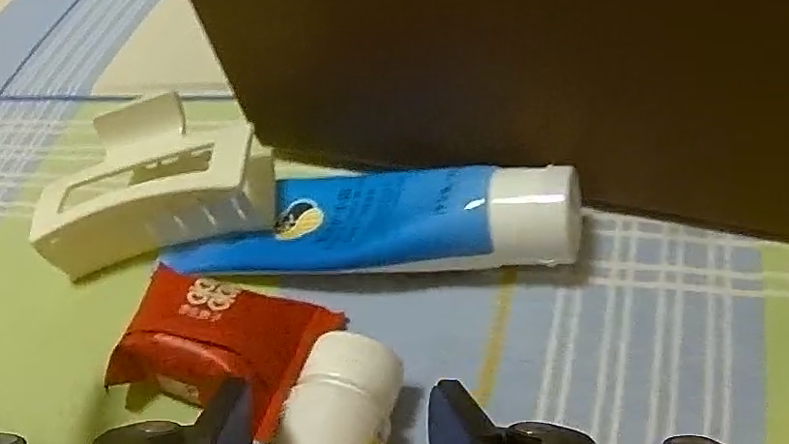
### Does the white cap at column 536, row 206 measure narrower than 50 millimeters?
yes

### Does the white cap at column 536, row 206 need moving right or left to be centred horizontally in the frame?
left

